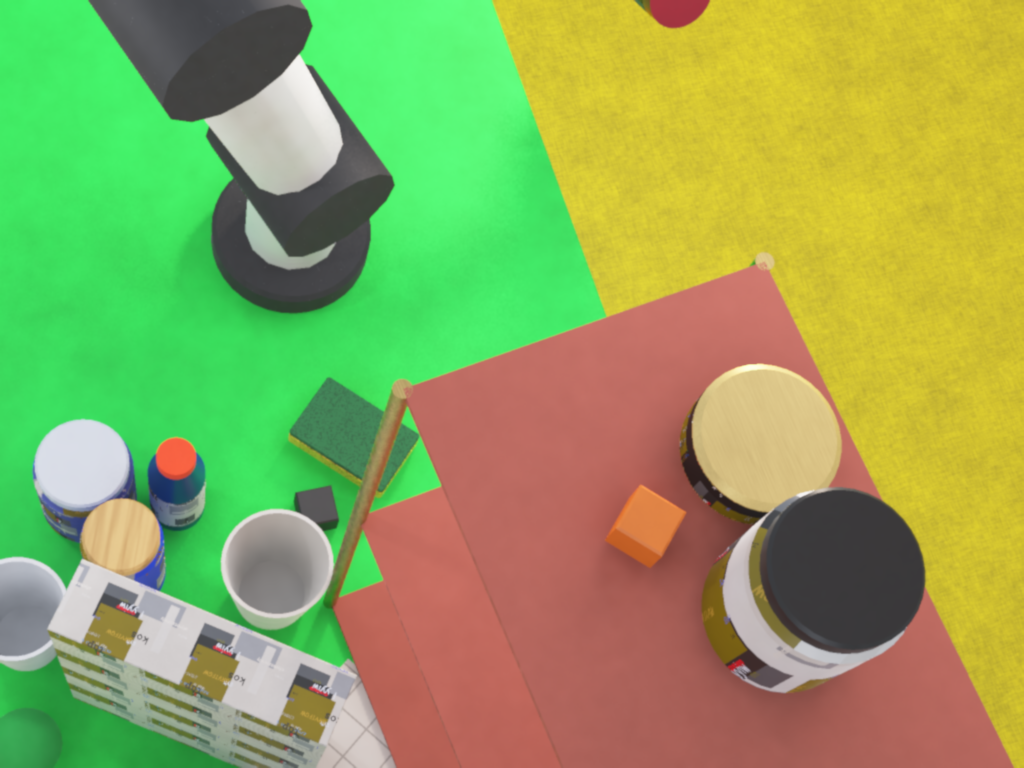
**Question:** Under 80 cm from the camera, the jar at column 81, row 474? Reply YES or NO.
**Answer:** NO

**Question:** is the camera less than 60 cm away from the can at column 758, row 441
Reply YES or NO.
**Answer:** NO

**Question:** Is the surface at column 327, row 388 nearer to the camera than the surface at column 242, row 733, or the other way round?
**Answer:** In the depth comparison of the surface at column 242, row 733 and the surface at column 327, row 388, the closer one is the surface at column 242, row 733.

